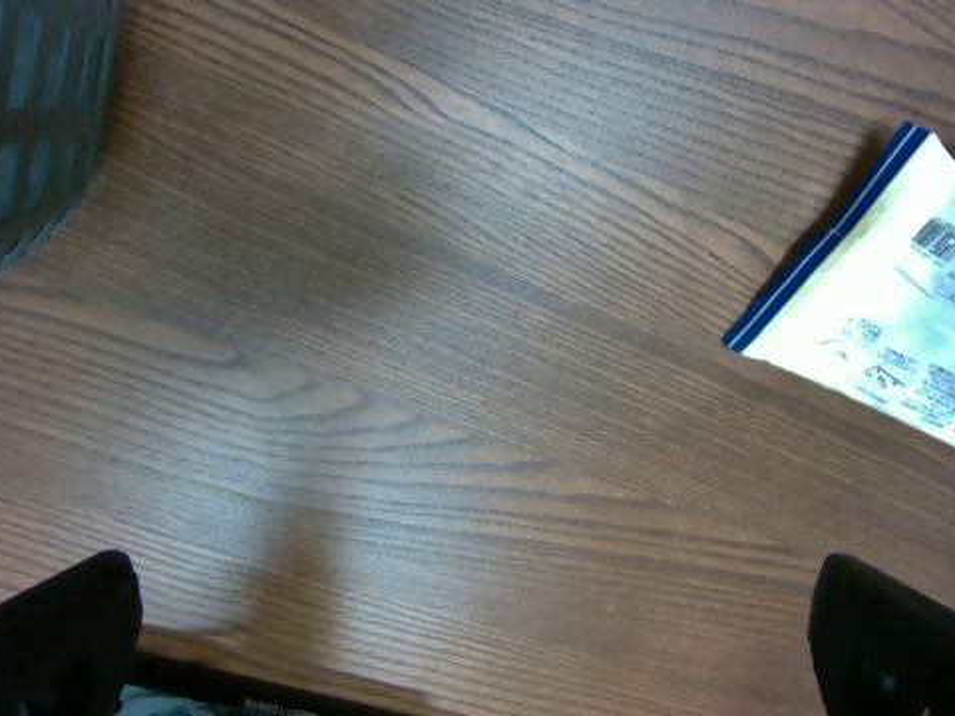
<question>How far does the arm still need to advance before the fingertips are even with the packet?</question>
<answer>I'd say 27 centimeters.</answer>
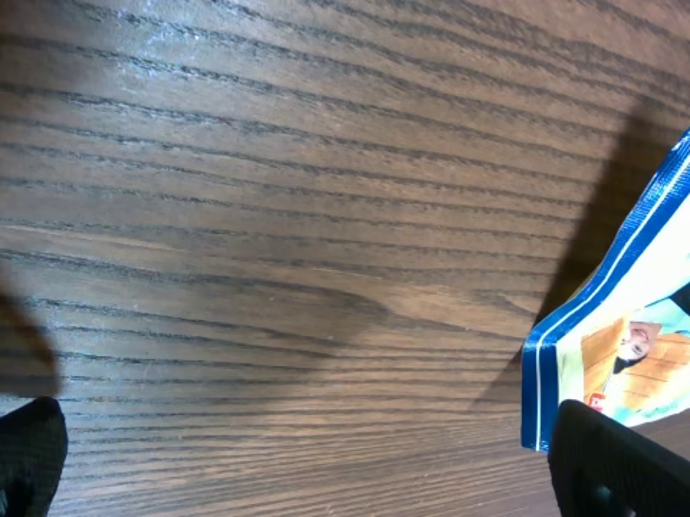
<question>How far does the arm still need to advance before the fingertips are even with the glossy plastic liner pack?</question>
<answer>I'd say 7 centimeters.</answer>
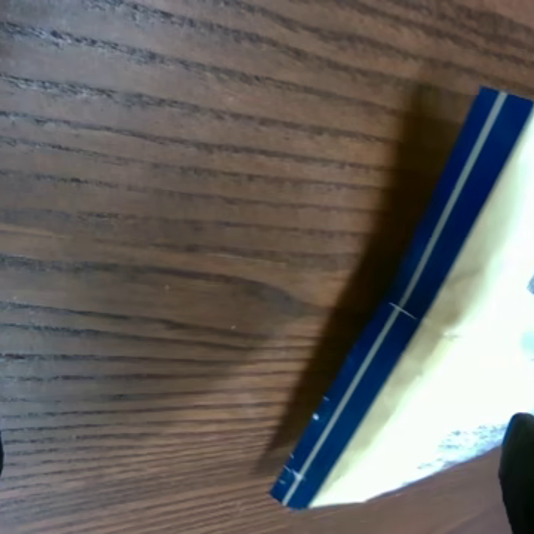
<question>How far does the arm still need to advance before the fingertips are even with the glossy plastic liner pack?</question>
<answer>I'd say 5 centimeters.</answer>
